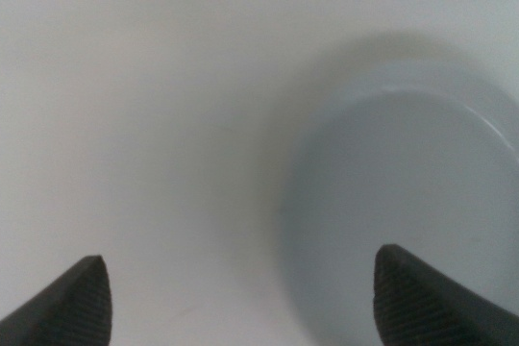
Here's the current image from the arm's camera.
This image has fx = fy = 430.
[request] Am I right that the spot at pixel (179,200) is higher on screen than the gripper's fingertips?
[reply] yes
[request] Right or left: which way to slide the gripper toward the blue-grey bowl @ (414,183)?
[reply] right
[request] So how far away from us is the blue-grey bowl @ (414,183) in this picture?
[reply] ~237 mm
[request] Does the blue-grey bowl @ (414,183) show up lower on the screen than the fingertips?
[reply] no
